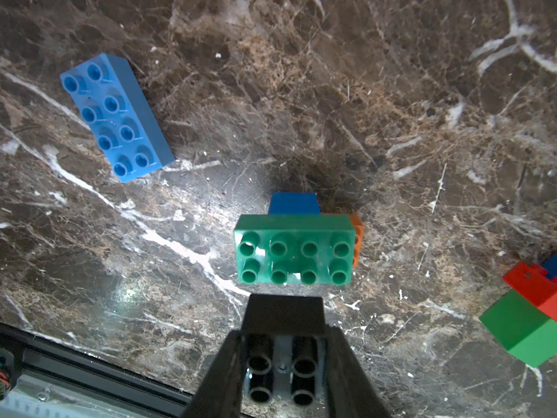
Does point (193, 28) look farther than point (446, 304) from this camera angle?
No

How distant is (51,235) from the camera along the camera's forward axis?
200 millimetres

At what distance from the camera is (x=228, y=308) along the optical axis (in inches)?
8.59

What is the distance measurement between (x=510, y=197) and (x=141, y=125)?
0.258 metres

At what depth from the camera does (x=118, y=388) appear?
26.6 cm

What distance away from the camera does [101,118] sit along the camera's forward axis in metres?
0.143

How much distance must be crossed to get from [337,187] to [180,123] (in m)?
0.118

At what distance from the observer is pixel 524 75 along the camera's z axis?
139 mm

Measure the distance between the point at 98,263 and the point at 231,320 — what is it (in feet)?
0.411

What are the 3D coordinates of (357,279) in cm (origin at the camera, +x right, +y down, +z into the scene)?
(6.8, 5.6, 19.8)

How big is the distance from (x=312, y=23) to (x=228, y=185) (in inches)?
4.33

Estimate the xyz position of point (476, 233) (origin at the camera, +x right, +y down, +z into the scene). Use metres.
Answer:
(0.155, 0.018, 0.177)

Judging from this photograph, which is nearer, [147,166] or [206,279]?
[147,166]

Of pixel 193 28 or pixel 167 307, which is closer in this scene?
pixel 193 28

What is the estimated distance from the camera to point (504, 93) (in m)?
0.143

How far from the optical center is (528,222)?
0.172 meters

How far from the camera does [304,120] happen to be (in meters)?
0.156

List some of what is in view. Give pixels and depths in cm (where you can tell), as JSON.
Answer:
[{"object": "dark blue brick", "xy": [294, 203], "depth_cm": 15.5}, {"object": "green oblong brick", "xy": [294, 253], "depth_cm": 12.3}, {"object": "square black brick", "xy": [283, 315], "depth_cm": 9.1}, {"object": "orange brick", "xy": [359, 235]}]
